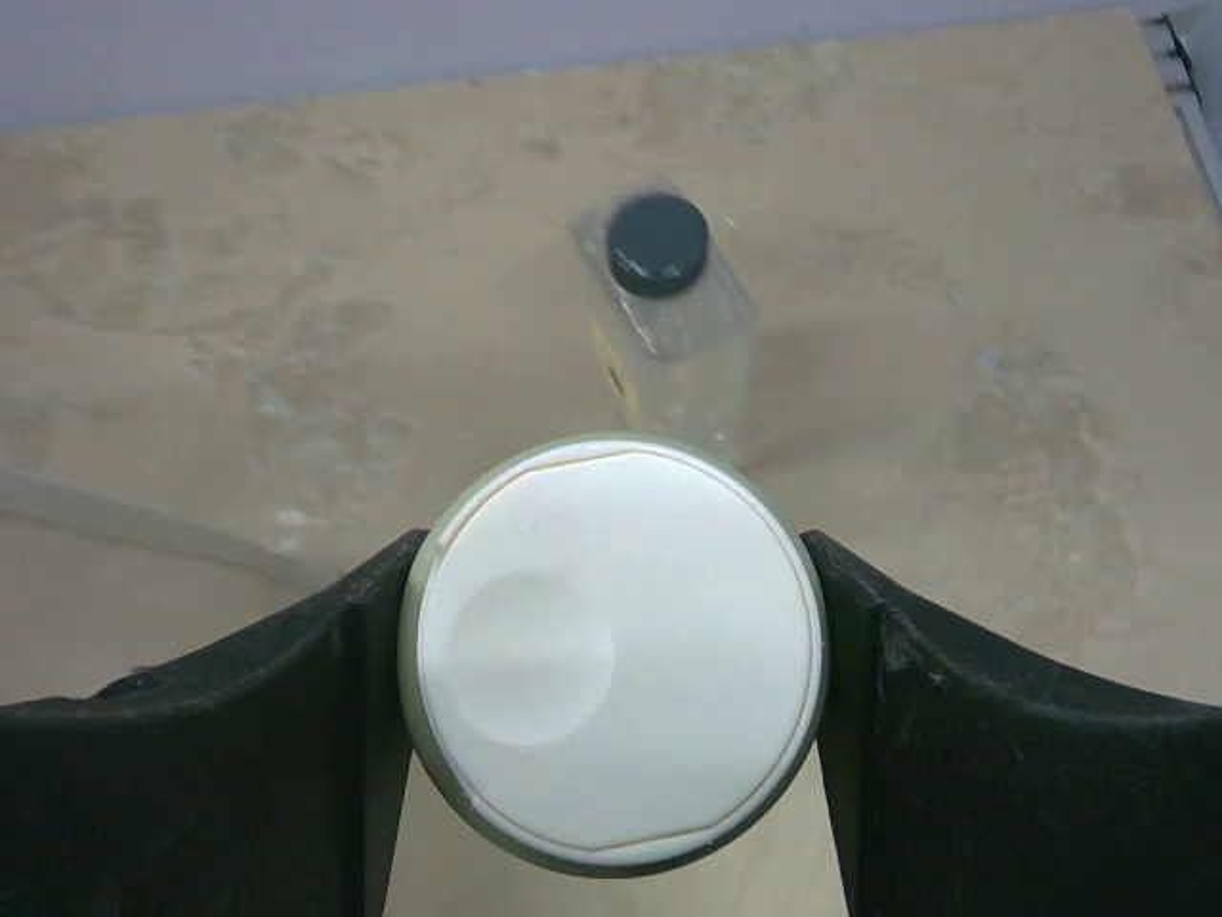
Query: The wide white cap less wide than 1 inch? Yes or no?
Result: no
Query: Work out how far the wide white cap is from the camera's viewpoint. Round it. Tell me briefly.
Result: Roughly 4 inches from the viewpoint.
